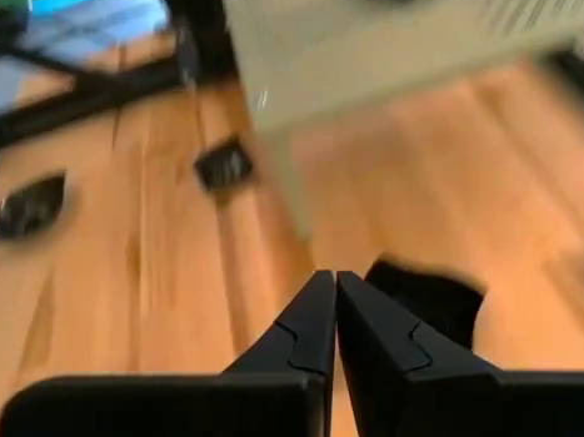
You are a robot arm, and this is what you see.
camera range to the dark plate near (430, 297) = 30.9 cm
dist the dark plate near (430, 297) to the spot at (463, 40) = 18.6 cm
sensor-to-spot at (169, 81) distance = 57.1 cm
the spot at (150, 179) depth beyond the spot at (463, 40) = 22.2 cm
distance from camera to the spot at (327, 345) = 6.6 cm
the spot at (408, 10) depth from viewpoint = 30.2 cm
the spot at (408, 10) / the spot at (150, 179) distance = 33.9 cm
